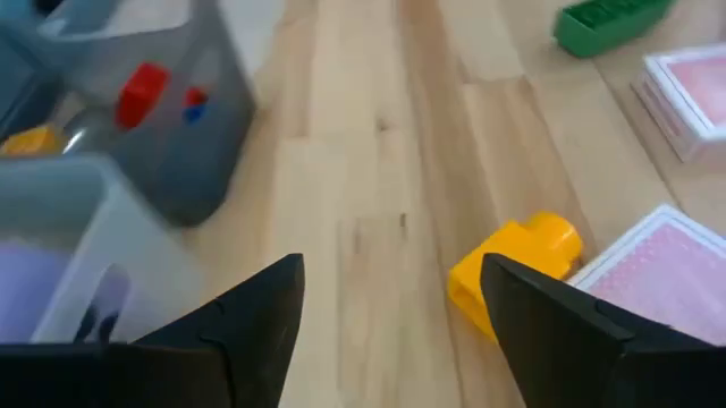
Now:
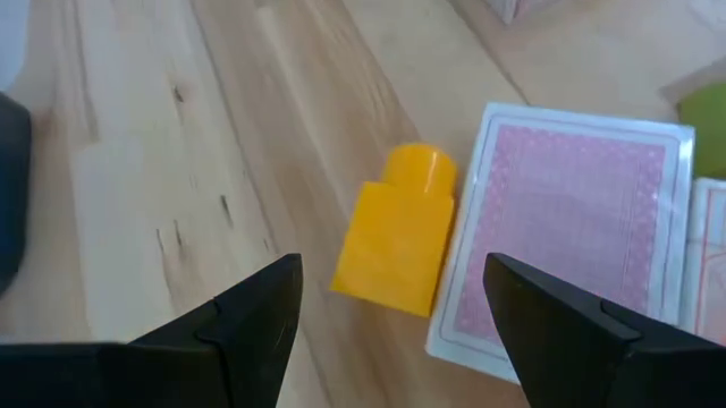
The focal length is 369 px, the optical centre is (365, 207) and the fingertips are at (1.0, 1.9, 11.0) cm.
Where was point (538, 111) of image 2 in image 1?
[700, 227]
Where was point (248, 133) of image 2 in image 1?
[435, 173]
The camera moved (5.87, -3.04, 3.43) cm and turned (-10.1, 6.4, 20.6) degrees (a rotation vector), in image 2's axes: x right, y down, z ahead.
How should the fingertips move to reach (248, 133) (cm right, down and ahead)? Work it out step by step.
In image 1: (435, 173)
Lens distortion: small
Corrected for the turn = (435, 173) rotated by (10.1, -6.4, -20.6) degrees = (367, 92)
Disparity in x = 367 − 248 = 119 px
Pixels from centre = 367 − 365 = 2 px
Depth = (focal length × move right − pixels from centre × move ahead) ÷ disparity = (369 × 5.87 − 2 × 3.43) ÷ 119 = (2166.03 − 6.86) ÷ 119 = 2159.17 ÷ 119 = 18.1 cm
Right of the camera = (x − centre x) × depth ÷ focal length = (248 − 365) × 18.1 ÷ 369 = -5.7 cm
Down from the camera = (y − centre y) × depth ÷ focal length = (133 − 207) × 18.1 ÷ 369 = -3.6 cm
From the fingertips = (right, down, depth) − fingertips = (-5.7, -3.6, 18.1) − (1.0, 1.9, 11.0) = (-6.7, -5.5, 7.1) cm
If I closed now, would that point be between the fingertips? no
